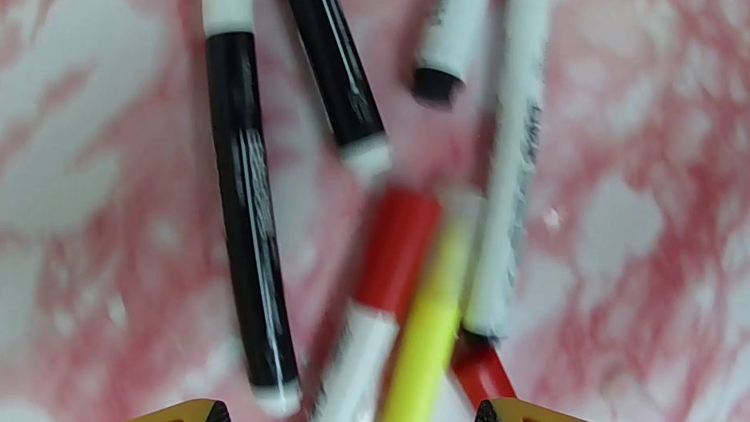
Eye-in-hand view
Operator: Suppose this photo were printed on window glass so it reads correctly from indoors. Seen from outdoors, is the plain white pen @ (526, 27) to the right or left of the black pen @ (353, 115)?
Robot: Left.
Operator: Which has less clearance from the photo's bottom edge, the black pen @ (353, 115) or the plain white pen @ (526, 27)?
Robot: The black pen.
